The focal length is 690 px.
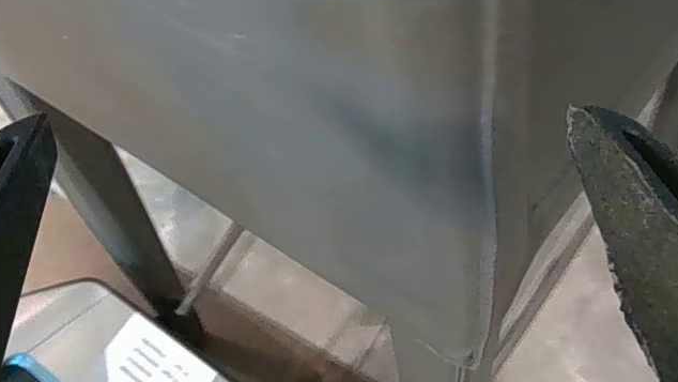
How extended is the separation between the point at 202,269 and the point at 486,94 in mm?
777

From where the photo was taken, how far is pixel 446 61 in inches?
5.79

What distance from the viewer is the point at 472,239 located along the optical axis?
0.211 meters

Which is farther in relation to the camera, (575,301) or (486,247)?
(575,301)

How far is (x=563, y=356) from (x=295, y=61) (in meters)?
0.700

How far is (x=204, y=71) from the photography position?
209mm

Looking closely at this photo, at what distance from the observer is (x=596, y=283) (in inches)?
32.60

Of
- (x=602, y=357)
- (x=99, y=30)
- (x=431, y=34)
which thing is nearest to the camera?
(x=431, y=34)

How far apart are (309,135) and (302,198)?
0.049 meters

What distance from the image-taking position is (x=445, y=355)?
301 mm

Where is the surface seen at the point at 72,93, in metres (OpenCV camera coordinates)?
(-0.131, -0.047, 0.324)

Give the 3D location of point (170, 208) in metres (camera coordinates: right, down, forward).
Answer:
(-0.240, 0.024, 0.958)

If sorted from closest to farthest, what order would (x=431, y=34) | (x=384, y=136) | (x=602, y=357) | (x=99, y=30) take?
(x=431, y=34)
(x=384, y=136)
(x=99, y=30)
(x=602, y=357)

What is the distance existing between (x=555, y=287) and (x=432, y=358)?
1.837 ft

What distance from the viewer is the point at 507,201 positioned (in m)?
0.201

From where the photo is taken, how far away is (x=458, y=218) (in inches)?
8.00

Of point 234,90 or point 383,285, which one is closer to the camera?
point 234,90

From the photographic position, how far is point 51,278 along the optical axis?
0.927 metres

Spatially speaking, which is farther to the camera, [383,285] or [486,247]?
[383,285]

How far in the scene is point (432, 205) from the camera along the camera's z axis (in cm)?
20.1

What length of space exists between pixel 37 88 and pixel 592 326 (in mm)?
657

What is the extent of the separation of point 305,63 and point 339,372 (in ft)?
2.243

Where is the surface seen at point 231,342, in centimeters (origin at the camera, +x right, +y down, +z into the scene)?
(-13.4, 18.6, 84.7)
